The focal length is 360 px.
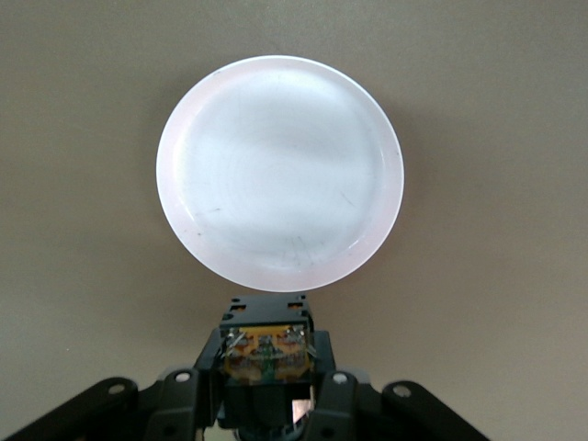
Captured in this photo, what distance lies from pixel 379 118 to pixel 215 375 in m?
0.196

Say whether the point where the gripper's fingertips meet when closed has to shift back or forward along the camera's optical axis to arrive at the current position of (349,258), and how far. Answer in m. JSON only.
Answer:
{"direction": "forward", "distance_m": 0.133}

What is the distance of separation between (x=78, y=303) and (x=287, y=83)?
29.0 cm

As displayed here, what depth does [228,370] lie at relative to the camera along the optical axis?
0.419 ft

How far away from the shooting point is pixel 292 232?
11.82 inches

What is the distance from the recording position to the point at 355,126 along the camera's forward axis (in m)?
0.258

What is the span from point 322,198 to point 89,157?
0.190 m

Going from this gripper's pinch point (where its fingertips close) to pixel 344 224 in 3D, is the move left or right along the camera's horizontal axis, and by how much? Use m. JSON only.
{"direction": "right", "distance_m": 0.050}

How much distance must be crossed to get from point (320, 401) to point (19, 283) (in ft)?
1.180

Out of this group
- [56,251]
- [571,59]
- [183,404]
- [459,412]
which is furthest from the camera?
[459,412]

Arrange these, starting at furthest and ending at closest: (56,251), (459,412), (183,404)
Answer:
(459,412)
(56,251)
(183,404)

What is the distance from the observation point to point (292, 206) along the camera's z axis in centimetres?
29.1

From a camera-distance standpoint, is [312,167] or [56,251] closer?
[312,167]

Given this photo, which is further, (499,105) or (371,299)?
(371,299)

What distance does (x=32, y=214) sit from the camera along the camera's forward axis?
30.6 centimetres

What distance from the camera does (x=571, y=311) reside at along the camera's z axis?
0.327 meters

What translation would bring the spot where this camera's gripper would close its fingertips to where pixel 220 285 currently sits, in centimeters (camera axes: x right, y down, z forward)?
(-5.9, -0.1, 16.6)

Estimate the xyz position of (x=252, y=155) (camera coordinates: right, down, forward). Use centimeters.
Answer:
(-3.4, -5.1, 27.4)

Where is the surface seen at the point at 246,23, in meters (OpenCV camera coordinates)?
(-0.034, -0.135, 0.239)

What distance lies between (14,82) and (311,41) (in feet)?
0.725

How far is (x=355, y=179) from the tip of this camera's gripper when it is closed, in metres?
0.158

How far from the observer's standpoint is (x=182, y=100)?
245 mm

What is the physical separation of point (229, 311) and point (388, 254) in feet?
0.656

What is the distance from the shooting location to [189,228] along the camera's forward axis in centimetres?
29.4

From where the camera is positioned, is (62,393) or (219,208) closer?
(219,208)

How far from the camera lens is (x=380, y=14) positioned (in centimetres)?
23.4

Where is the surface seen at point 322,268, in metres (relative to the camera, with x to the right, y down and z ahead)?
(0.023, 0.040, 0.305)
